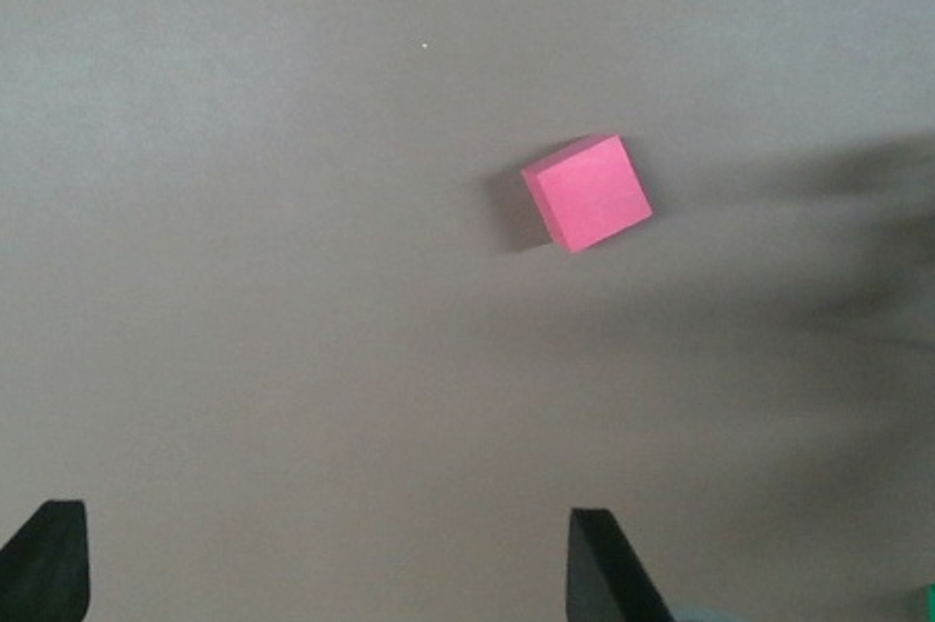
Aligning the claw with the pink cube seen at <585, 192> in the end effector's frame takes 5.7 inches right and 2.5 inches up.
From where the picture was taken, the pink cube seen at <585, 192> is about 21.2 inches away.
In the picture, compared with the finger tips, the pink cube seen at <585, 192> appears higher.
